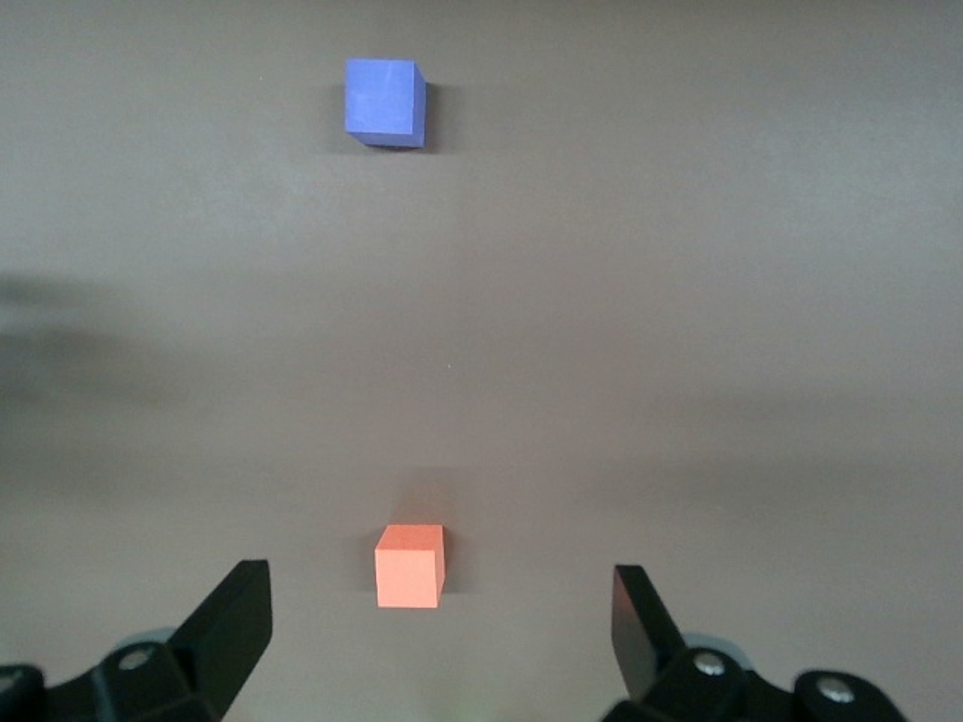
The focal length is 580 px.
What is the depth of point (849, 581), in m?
0.622
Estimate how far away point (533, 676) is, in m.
0.663
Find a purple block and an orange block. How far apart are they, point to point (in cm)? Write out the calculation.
Purple block: pixel (387, 103), depth ≈ 49.6 cm
Orange block: pixel (408, 566), depth ≈ 58.2 cm
Gap in the image plane ≈ 42.6 cm
Depth gap = 58.2 − 49.6 = 8.6 cm
Straight-line distance = √(gap in the image plane² + depth gap²) = √(42.6² + 8.6²) = 43.5 cm
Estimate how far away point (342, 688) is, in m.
0.679
